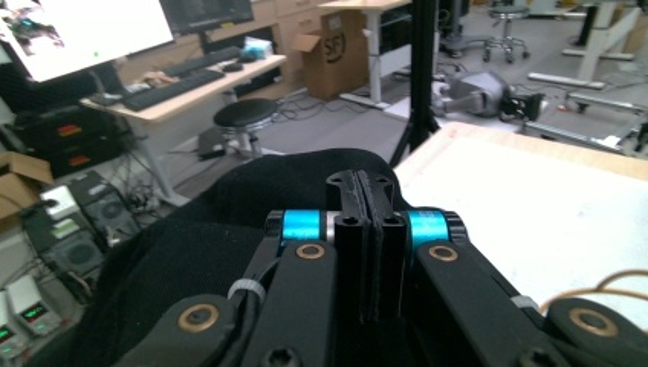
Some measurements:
Let me know the depth of the surface at <482, 22>.
=> About 4.05 m.
Need the closer of the surface at <515, 69> and the surface at <401, 51> to the camera.
=> The surface at <401, 51>.
For this image, is the surface at <619, 37> less than 1 m away from the camera?
=> No.
